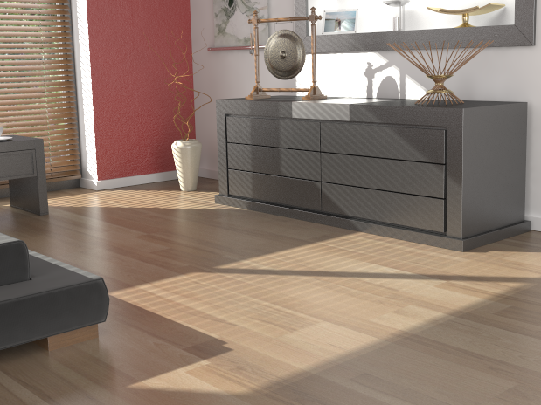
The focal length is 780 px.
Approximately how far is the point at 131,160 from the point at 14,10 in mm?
1200

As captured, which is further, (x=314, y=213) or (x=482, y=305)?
(x=314, y=213)

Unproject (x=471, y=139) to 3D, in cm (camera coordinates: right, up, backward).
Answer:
(85, 27, -324)

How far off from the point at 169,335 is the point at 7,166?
219 centimetres

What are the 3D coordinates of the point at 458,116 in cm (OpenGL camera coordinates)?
(78, 36, -320)

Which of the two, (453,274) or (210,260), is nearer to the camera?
(453,274)

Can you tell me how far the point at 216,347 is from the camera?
2.26 metres

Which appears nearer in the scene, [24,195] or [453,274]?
[453,274]

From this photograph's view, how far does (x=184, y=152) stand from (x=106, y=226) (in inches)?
41.7

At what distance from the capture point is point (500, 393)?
1898 mm

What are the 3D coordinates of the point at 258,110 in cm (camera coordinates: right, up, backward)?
(-7, 50, -417)

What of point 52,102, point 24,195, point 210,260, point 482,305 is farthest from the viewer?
point 52,102

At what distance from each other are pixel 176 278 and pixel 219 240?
64 cm

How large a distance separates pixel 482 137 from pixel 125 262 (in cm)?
161

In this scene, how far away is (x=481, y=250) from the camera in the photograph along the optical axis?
3.27m

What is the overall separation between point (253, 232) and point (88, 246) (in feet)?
2.53

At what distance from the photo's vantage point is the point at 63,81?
16.8 feet

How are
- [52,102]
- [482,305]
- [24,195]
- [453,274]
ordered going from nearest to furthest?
[482,305] < [453,274] < [24,195] < [52,102]

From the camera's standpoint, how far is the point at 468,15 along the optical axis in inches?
153

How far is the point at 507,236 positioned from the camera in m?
3.48

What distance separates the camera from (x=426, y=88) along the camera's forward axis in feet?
13.1

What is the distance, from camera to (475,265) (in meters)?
3.04

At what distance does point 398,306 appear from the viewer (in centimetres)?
258
